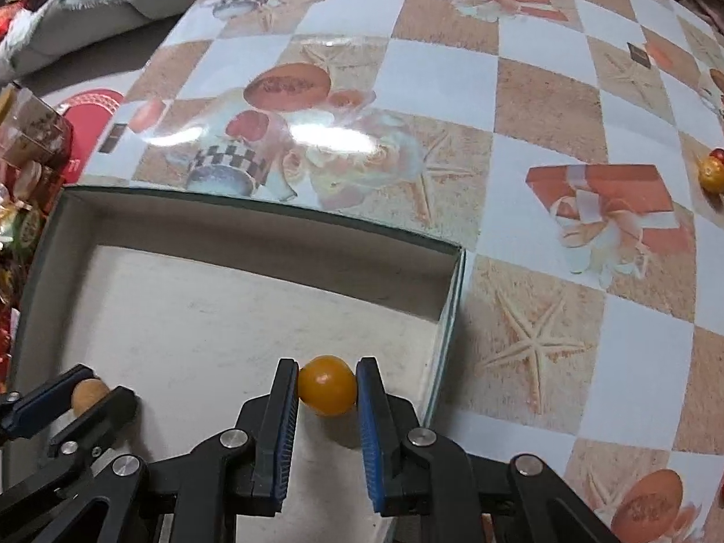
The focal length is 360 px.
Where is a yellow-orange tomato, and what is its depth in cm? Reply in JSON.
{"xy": [325, 380], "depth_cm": 11.5}
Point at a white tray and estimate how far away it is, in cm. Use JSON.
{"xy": [183, 296], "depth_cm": 16.1}
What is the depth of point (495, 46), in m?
0.16
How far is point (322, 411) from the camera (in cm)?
11.7
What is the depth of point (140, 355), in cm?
15.9
